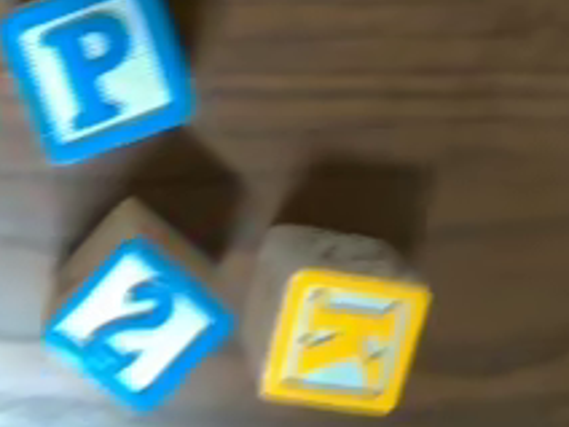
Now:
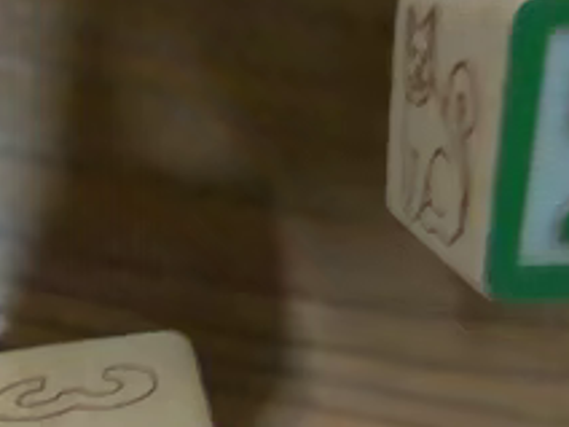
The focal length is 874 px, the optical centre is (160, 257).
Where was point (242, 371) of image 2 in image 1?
out of view
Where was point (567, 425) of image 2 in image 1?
out of view
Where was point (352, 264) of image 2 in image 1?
out of view
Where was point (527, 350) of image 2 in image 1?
out of view
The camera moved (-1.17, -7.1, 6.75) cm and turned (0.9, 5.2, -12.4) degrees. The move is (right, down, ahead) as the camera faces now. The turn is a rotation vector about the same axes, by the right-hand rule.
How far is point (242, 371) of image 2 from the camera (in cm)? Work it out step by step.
In image 1: out of view, so can't triangulate
Depth ≈ 12.0 cm
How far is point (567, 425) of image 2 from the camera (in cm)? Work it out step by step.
In image 1: out of view, so can't triangulate
Depth ≈ 12.7 cm
